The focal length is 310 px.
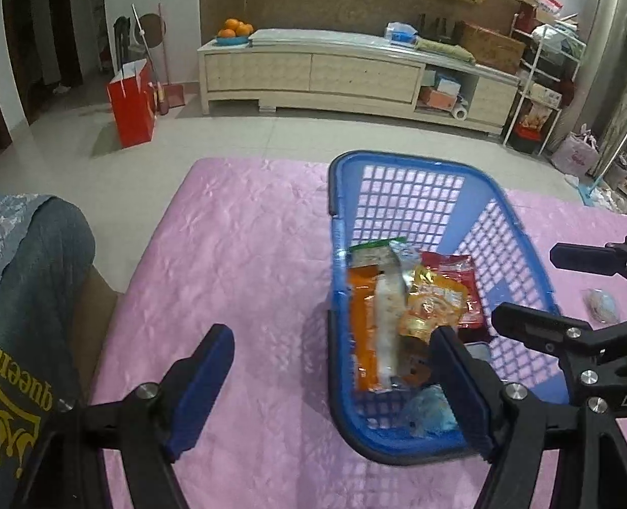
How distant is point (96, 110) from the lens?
1.597 metres

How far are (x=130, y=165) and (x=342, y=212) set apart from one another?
4.327 ft

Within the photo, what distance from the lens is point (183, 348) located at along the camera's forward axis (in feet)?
0.911

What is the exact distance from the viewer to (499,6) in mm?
1128

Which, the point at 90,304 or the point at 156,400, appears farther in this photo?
the point at 90,304

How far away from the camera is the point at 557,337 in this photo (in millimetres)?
98

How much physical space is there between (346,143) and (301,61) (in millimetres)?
468

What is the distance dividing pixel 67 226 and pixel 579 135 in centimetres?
229.1

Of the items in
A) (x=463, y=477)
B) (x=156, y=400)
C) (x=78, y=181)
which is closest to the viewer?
(x=156, y=400)

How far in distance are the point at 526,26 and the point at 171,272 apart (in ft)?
6.553

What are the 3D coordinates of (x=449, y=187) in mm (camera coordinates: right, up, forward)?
(143, 70, 302)

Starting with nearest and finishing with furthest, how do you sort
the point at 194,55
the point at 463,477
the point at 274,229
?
the point at 463,477
the point at 274,229
the point at 194,55

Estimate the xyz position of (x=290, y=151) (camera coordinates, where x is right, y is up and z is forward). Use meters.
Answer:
(-0.099, 0.434, 1.263)

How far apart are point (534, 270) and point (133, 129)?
62.11 inches

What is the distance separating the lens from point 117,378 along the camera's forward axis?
9.72 inches

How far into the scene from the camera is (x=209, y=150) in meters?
1.249

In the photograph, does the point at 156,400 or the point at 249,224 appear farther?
the point at 249,224

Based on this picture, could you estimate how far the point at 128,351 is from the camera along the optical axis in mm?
267

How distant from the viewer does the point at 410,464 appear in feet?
0.401

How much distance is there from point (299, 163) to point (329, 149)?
2.848 feet

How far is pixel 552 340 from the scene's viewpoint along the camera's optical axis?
0.323ft

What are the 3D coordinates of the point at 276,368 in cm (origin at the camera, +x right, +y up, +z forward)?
(-3.5, -10.6, 27.3)

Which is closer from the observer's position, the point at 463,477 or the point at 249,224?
the point at 463,477
